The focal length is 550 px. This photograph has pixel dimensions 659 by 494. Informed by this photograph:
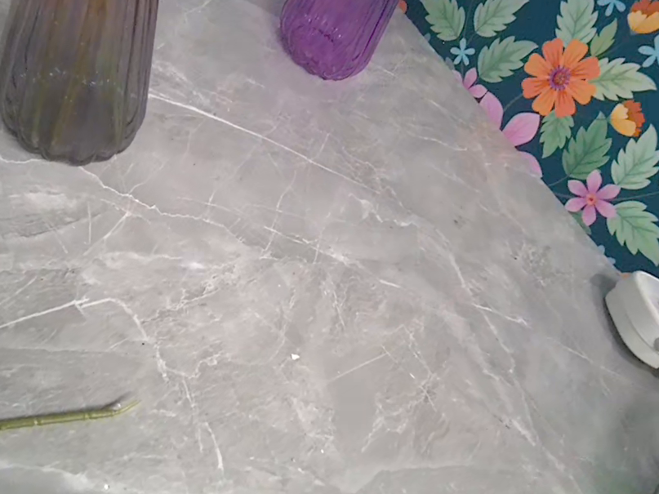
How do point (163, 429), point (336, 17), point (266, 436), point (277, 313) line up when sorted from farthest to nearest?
point (336, 17)
point (277, 313)
point (266, 436)
point (163, 429)

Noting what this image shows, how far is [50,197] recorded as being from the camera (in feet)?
1.148

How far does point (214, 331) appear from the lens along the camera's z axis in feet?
1.190

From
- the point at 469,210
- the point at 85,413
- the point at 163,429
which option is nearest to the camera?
the point at 85,413

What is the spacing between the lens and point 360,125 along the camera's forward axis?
1.941 ft

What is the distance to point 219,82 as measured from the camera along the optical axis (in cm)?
51.0

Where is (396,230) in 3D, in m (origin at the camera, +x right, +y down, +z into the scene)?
(0.058, -0.014, 0.526)

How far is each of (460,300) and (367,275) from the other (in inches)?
3.99

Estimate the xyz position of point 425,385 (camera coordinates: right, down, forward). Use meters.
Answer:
(0.070, 0.101, 0.437)

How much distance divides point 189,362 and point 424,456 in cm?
18.1

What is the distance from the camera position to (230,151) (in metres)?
0.467

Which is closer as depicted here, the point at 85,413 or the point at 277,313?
the point at 85,413

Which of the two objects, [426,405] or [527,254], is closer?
[426,405]

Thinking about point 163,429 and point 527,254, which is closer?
point 163,429

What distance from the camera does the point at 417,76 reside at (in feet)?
2.349

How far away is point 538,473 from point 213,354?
0.897 feet

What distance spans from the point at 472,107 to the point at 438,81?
55 mm

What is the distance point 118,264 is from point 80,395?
8.9 centimetres

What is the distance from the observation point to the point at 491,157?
2.295 feet

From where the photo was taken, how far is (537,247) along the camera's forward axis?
25.10 inches

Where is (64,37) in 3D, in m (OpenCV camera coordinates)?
(-0.160, -0.118, 0.308)

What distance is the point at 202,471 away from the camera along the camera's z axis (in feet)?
1.015

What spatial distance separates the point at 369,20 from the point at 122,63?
310mm
